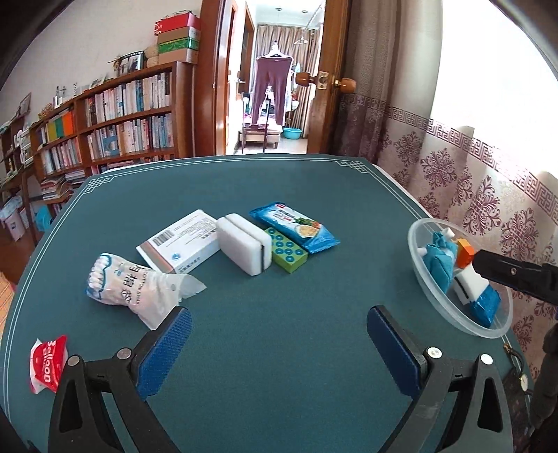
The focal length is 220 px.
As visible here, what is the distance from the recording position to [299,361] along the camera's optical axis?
0.536 ft

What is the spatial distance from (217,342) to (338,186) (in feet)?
1.16

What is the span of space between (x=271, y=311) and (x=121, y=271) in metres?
0.15

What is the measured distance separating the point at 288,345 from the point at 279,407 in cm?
5.7

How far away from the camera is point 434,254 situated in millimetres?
215

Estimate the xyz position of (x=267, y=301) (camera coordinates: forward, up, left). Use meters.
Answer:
(0.206, -0.055, 0.013)

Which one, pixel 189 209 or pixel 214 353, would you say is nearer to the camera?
pixel 214 353

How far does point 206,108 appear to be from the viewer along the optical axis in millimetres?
1062

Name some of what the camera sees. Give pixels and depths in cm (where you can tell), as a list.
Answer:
- white box (178, 244): 22.1 cm
- green block (286, 251): 23.9 cm
- white sponge (244, 247): 20.2 cm
- patterned curtain (488, 181)
- blue snack packet (295, 230): 25.6 cm
- bowl (415, 251): 23.0 cm

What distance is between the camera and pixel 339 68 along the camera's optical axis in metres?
0.58

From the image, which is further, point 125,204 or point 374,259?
point 125,204

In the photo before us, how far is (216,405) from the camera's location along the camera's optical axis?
0.13m

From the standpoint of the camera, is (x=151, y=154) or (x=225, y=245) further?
(x=151, y=154)

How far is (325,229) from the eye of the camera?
0.891 feet

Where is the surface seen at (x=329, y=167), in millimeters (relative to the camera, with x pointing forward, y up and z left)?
(475, 184, -114)

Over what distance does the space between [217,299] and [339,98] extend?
1.01 metres

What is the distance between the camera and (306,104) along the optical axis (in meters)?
3.45

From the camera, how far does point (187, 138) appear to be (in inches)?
42.58
